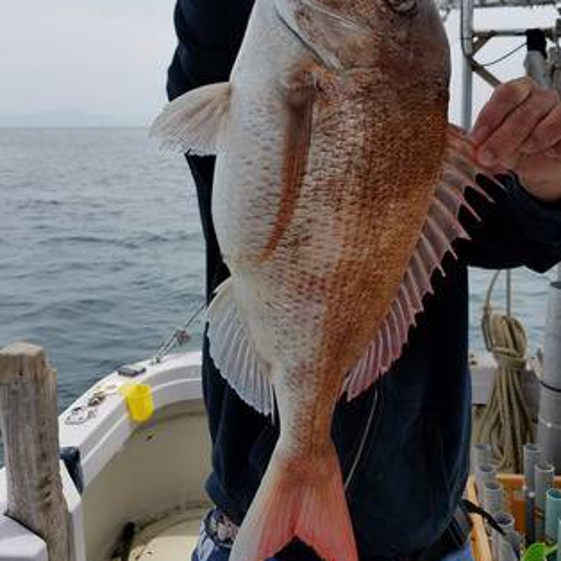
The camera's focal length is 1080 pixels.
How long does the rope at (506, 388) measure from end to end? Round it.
approximately 0.4 meters

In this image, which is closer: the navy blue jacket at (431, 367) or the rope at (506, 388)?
the navy blue jacket

